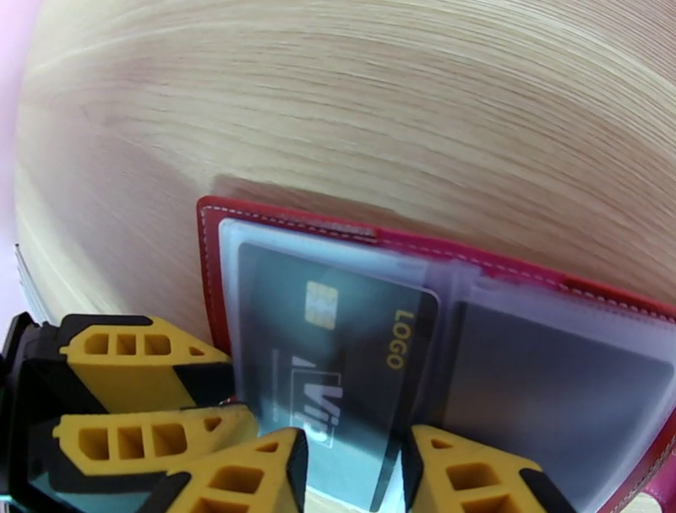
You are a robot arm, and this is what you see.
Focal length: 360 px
Determine whether the dark credit card located at (338, 337) is located at a distance greater than 200 millimetres from the camera. Yes or no? -> No.
How far is the dark credit card located at (338, 337) to the point at (523, 412)? Report lengths in millimeters. -> 49
So how far away from us is the point at (350, 234) in this picture? Report lengths in millimeters. -> 83
What depth would a depth sensor at the camera report for the point at (438, 188)? Report lengths in millimeters. -> 76
